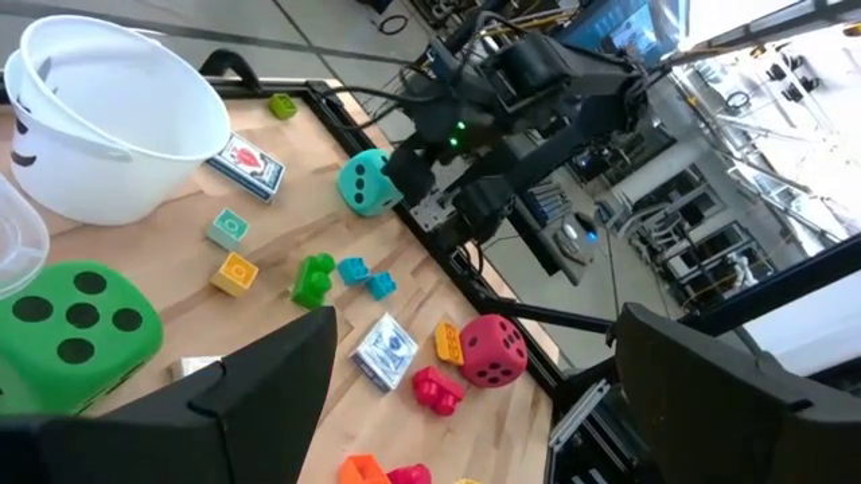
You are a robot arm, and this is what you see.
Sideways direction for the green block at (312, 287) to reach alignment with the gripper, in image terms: right.
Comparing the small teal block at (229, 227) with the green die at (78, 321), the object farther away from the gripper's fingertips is the small teal block.
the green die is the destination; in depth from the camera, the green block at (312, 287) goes closer
